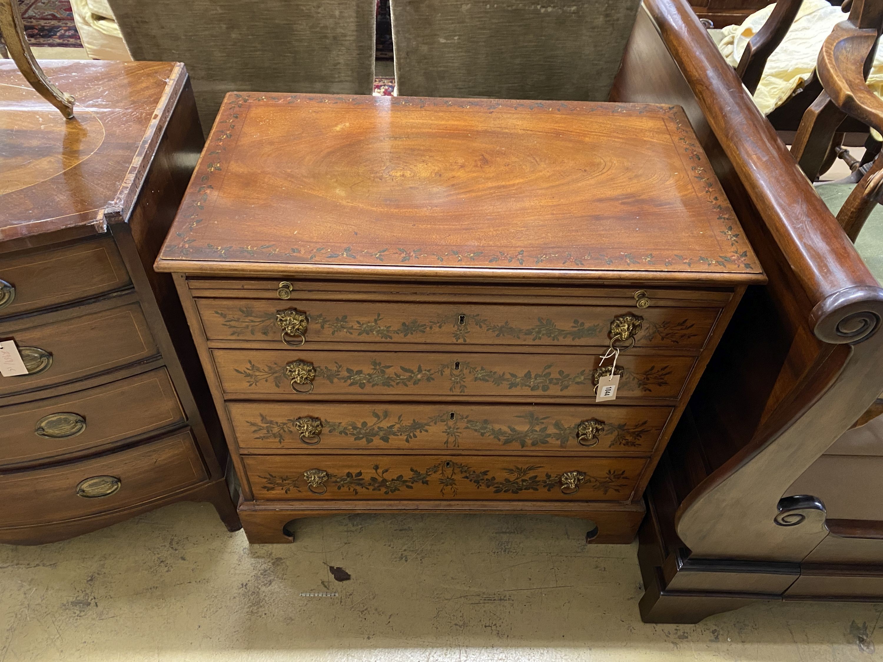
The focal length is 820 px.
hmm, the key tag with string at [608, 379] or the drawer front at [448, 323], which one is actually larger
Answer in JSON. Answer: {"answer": "drawer front"}
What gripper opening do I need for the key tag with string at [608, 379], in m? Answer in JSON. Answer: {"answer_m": 0.03}
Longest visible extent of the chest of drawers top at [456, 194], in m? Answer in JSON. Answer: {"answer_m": 0.83}
